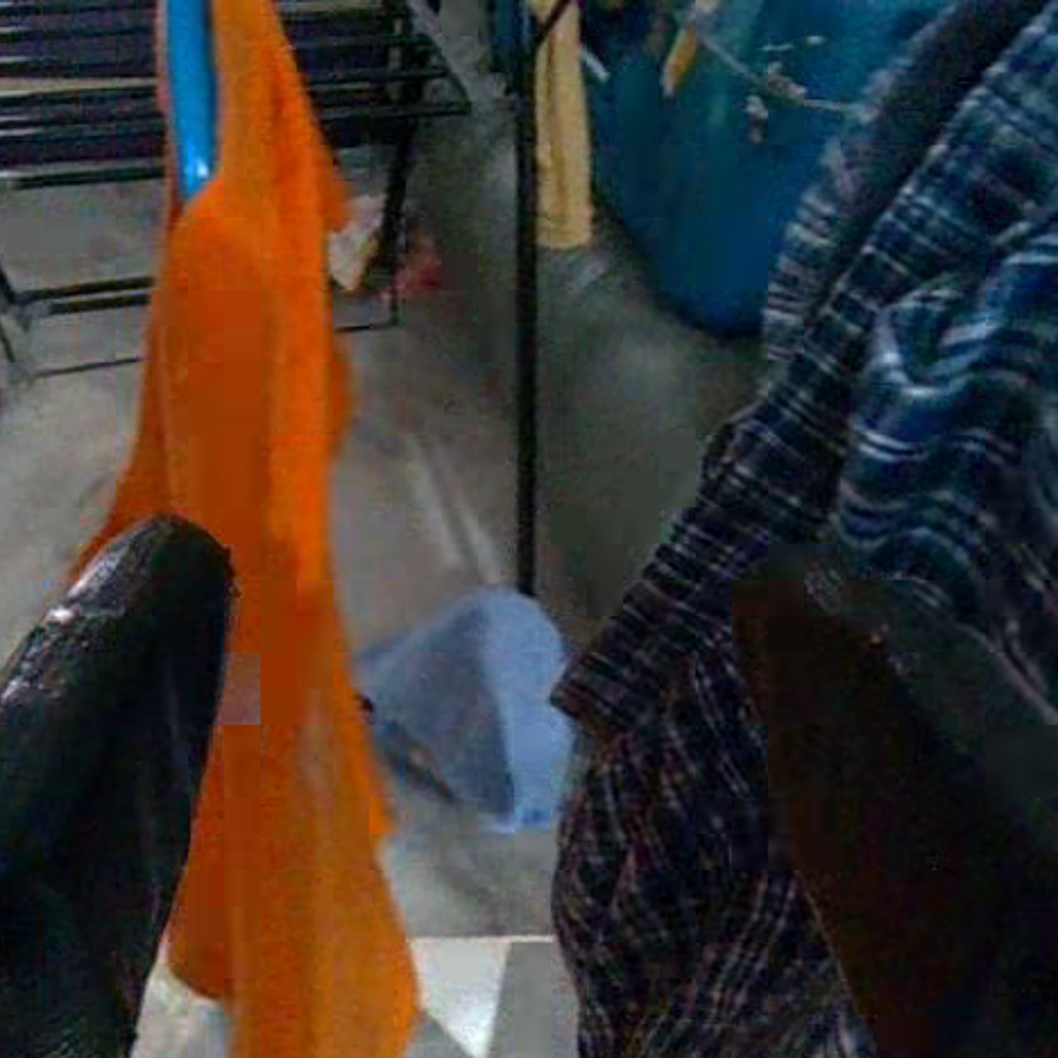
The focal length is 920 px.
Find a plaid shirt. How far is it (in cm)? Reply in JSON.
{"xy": [936, 424], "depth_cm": 16.5}
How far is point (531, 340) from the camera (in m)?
0.798
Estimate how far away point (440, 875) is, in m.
0.812
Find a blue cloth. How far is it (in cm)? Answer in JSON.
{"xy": [458, 692], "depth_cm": 87.1}
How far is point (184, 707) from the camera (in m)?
0.082
